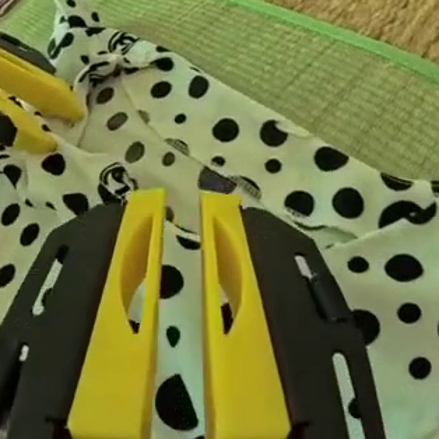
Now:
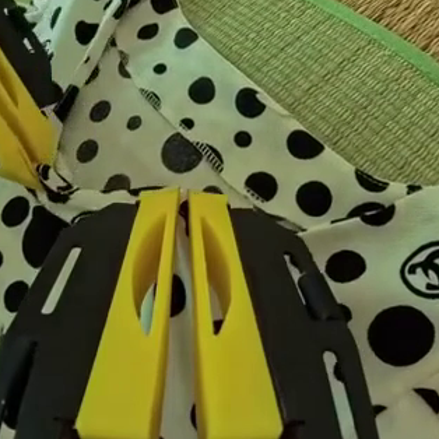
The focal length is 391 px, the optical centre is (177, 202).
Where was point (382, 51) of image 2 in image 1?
[386, 63]
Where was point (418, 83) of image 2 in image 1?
[424, 86]
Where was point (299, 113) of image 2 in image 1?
[321, 131]
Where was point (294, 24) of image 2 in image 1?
[303, 52]
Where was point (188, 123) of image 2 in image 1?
[219, 161]
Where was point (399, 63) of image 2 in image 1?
[403, 72]
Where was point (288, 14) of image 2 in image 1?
[297, 44]
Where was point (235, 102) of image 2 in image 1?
[260, 135]
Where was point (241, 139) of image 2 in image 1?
[271, 166]
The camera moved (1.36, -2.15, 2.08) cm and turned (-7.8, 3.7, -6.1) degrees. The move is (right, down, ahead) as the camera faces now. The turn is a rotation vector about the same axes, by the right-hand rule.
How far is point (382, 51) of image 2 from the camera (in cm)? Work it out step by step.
Match in image 1: (386, 63)
Lens distortion: too large to triangulate
Depth by eye ≈ 27.8 cm
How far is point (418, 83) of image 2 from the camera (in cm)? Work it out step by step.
Match in image 1: (424, 86)
Lens distortion: too large to triangulate
Depth by eye ≈ 25.9 cm
